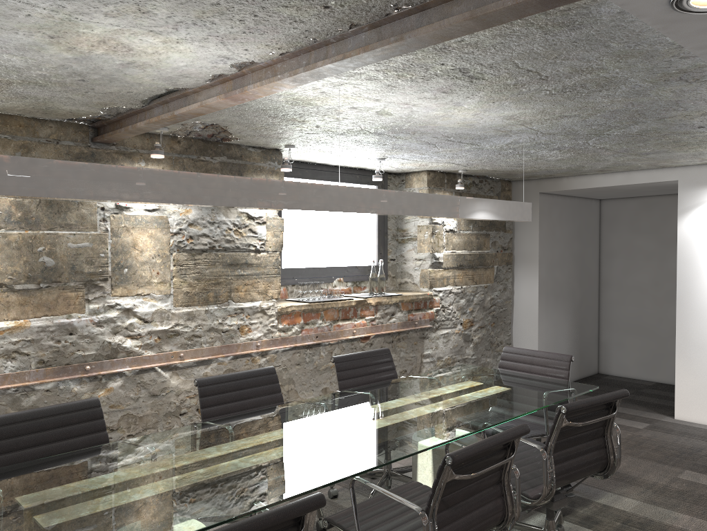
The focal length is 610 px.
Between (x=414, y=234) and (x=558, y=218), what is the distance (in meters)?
1.81

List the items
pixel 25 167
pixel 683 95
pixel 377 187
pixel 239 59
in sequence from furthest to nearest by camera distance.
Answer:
1. pixel 377 187
2. pixel 683 95
3. pixel 239 59
4. pixel 25 167

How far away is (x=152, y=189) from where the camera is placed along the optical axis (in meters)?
2.01

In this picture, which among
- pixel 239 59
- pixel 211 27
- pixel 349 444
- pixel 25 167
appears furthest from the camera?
pixel 349 444

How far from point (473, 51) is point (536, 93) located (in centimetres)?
70

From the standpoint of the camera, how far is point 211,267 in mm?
3895

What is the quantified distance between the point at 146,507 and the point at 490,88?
2.05 m

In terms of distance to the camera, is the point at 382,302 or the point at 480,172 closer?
the point at 382,302

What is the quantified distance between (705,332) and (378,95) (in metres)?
3.88

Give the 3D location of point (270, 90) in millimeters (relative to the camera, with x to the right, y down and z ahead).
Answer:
(-305, -648, 2267)

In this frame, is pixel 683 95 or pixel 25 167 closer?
pixel 25 167

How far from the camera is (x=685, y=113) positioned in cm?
310

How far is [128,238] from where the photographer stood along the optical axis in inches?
139

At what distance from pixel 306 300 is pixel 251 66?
8.13 feet

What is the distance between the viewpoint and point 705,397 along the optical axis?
5061 mm

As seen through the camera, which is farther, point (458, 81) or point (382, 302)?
point (382, 302)

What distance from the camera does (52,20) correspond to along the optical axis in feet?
5.93

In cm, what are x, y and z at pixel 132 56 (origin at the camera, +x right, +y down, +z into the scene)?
(-78, -73, 215)

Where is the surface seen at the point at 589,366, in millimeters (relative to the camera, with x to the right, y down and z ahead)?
(2678, 1149, 6953)

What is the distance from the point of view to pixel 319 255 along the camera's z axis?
5027mm

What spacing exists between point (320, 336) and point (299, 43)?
2777 mm

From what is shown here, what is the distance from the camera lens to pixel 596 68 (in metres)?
2.30

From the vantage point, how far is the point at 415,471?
123 inches
